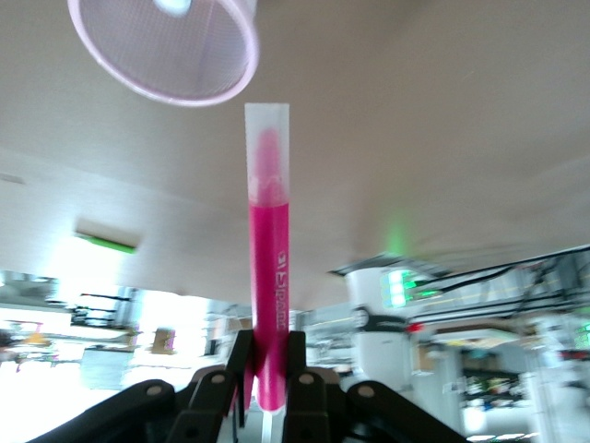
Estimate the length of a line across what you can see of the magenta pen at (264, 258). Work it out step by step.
Real size ≈ 1.5 cm
Edge pixels: (250, 258), (289, 258)
Size in the image = 289 − 250 = 39 px
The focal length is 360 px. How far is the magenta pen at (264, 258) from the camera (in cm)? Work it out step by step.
Depth = focal length × real size ÷ size in the image = 360 × 1.5 ÷ 39 = 13.8 cm
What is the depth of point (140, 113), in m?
0.374
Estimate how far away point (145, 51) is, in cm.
21.1
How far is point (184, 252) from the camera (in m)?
0.801
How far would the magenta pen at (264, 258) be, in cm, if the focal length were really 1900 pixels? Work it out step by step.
Depth = focal length × real size ÷ size in the image = 1900 × 1.5 ÷ 39 = 73.1 cm
